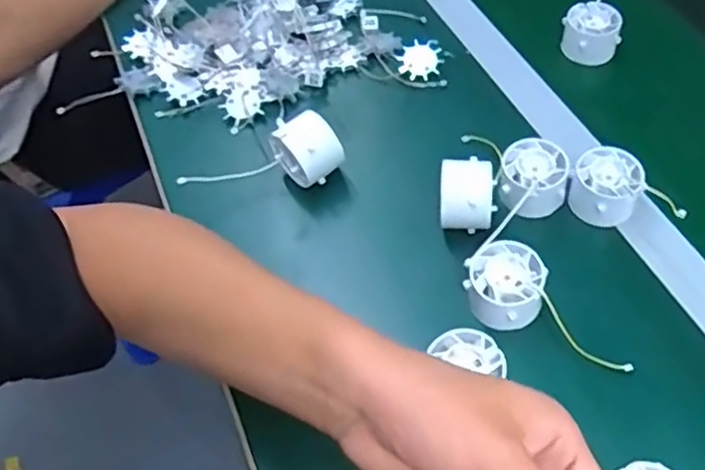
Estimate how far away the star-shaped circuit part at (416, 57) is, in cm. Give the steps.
Edges: (396, 59), (443, 59)
True span ≈ 4.3 cm
Span in the image = 443 − 396 = 47 px
Focal length ≈ 660 px
Depth = focal length × true span ÷ span in the image = 660 × 4.3 ÷ 47 = 60.4 cm
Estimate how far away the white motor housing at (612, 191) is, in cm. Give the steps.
Edges: (605, 145), (605, 228)
True span ≈ 6.2 cm
Span in the image = 228 − 145 = 83 px
Depth = focal length × true span ÷ span in the image = 660 × 6.2 ÷ 83 = 49.3 cm
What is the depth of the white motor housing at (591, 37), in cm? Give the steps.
Edges: (591, 1), (591, 66)
True span ≈ 6.2 cm
Span in the image = 66 − 1 = 65 px
Depth = focal length × true span ÷ span in the image = 660 × 6.2 ÷ 65 = 63.0 cm
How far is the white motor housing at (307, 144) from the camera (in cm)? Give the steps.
Edges: (280, 123), (322, 183)
True span ≈ 5.7 cm
Span in the image = √((322 − 280)² + (183 − 123)²) = 73 px
Depth = focal length × true span ÷ span in the image = 660 × 5.7 ÷ 73 = 51.5 cm
